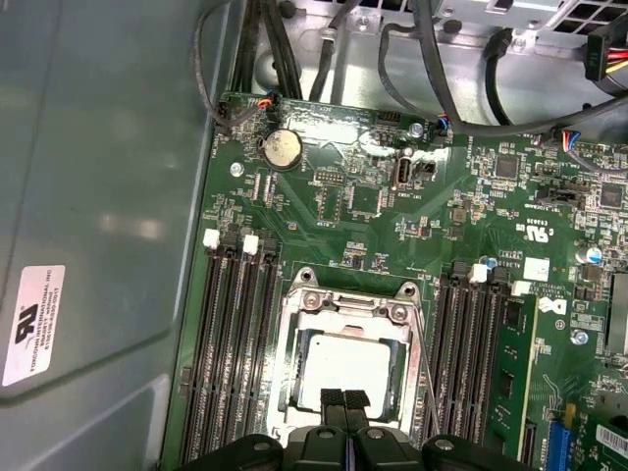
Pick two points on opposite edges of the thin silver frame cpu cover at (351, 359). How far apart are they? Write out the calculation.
Actual size ≈ 7.7 cm
Edges: (275, 350), (419, 367)
Size in the image = √((419 − 275)² + (367 − 350)²) = 145 px
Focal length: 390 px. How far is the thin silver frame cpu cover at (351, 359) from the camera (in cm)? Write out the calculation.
Depth = focal length × actual size ÷ size in the image = 390 × 7.7 ÷ 145 = 20.7 cm
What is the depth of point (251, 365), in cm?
20.6
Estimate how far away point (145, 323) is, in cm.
17.0
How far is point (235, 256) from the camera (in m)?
0.20
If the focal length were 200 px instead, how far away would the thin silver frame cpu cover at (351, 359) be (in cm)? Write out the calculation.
Depth = focal length × actual size ÷ size in the image = 200 × 7.7 ÷ 145 = 10.6 cm
